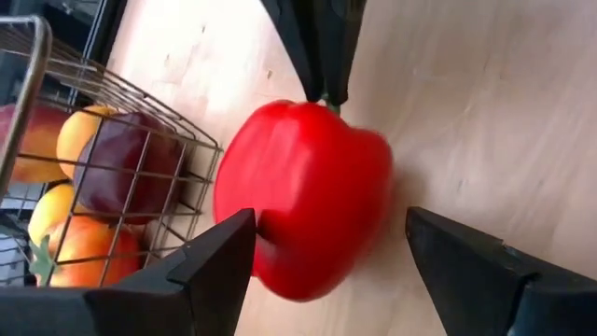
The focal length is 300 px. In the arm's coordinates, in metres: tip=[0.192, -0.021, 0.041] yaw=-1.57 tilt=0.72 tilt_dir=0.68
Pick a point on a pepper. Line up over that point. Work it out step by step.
Pepper: at (308, 196)
Spot straight below the gripper: (328, 223)
Offset right in the image ≈ -0.003 m
Offset up in the image ≈ 0.009 m
Image right, in the arm's axes = (cos(yaw), sin(yaw)) = (cos(-1.57), sin(-1.57)) = (0.001, -1.000)
Image up, in the arm's axes = (-sin(yaw), cos(yaw)) = (1.000, 0.001)
Move = offset right × image right + offset up × image up = -0.003 × (0.001, -1.000) + 0.009 × (1.000, 0.001) = (0.009, 0.003) m
New position = tip + move = (0.192, -0.021) + (0.009, 0.003) = (0.201, -0.018) m
Distance to move = √(0.009² + 0.003²) = 0.009 m
Lined up before the move (within 0.02 m)? 0.009 < 0.02, so yes
